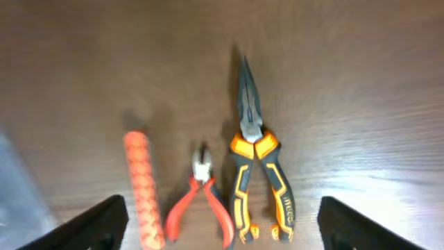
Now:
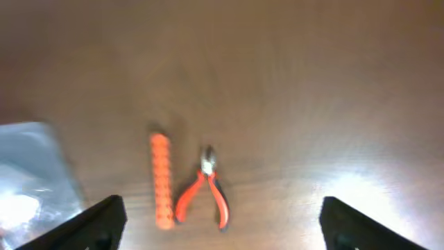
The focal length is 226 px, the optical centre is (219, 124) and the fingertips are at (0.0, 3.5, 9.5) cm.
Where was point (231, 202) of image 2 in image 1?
[236, 216]
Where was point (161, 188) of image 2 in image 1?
[144, 202]
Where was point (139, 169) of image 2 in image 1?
[115, 177]
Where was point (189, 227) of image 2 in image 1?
[183, 245]
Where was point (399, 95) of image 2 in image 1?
out of view
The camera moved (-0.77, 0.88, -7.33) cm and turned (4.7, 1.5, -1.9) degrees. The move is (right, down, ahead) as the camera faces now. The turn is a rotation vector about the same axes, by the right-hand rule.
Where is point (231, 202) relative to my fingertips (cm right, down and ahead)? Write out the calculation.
Same point in image 1: (236, 216)
Lens distortion: small
With the camera's turn undone = (236, 216) rotated by (-4.7, -1.5, 1.9) degrees = (227, 239)
Shift in y = 239 - 202 = 37 px
Pixels from centre = 239 - 124 = 115 px
Depth = (focal length * move down - pixels from centre * move ahead) / shift = (226 * 0.88 - 115 * (-7.33)) / 37 = (198.88 - (-842.95)) / 37 = 1041.83 / 37 = 28.2 cm
Right of the camera = (x - centre x) * depth / focal length = (231 - 219) * 28.2 / 226 = 1.5 cm
Down from the camera = (y - centre y) * depth / focal length = (202 - 124) * 28.2 / 226 = 9.7 cm
Offset = (right, down, depth) - fingertips = (1.5, 9.7, 28.2) - (0.0, 3.5, 9.5) = (1.5, 6.2, 18.7) cm
If I closed now, would that point be between the fingertips? no
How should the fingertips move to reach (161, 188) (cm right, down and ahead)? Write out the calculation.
Same point in image 1: (144, 202)
Lens distortion: small
With the camera's turn undone = (144, 202) rotated by (-4.7, -1.5, 1.9) degrees = (132, 221)
Shift in y = 221 - 188 = 33 px
Pixels from centre = 221 - 124 = 97 px
Depth = (focal length * move down - pixels from centre * move ahead) / shift = (226 * 0.88 - 97 * (-7.33)) / 33 = (198.88 - (-711.01)) / 33 = 909.89 / 33 = 27.6 cm
Right of the camera = (x - centre x) * depth / focal length = (161 - 219) * 27.6 / 226 = -7.1 cm
Down from the camera = (y - centre y) * depth / focal length = (188 - 124) * 27.6 / 226 = 7.8 cm
Offset = (right, down, depth) - fingertips = (-7.1, 7.8, 27.6) - (0.0, 3.5, 9.5) = (-7.1, 4.3, 18.1) cm
If I closed now, would that point be between the fingertips? no
